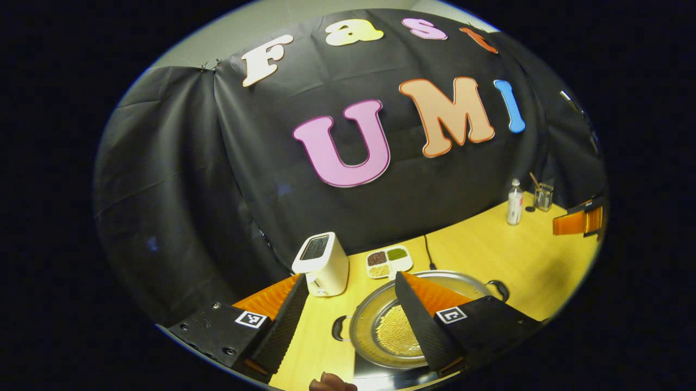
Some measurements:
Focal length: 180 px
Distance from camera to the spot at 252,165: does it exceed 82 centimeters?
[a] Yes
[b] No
[b]
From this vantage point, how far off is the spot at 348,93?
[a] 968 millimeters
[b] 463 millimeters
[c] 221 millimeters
[b]
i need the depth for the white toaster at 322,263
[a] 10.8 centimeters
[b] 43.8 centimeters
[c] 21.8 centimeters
[b]
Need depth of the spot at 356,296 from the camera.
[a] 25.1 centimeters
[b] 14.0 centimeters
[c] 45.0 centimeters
[c]
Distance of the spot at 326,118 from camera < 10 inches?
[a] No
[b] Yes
[a]
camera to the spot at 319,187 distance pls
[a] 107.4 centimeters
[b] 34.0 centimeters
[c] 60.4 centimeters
[c]
